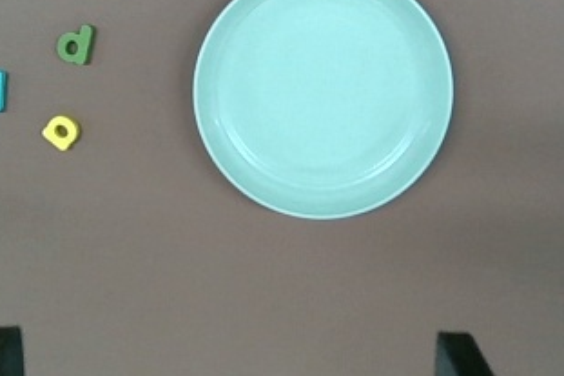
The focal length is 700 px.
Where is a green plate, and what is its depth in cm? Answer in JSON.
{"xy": [323, 91], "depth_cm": 56.0}
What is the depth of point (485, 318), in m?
0.592
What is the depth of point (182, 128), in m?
0.573
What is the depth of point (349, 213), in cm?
56.1
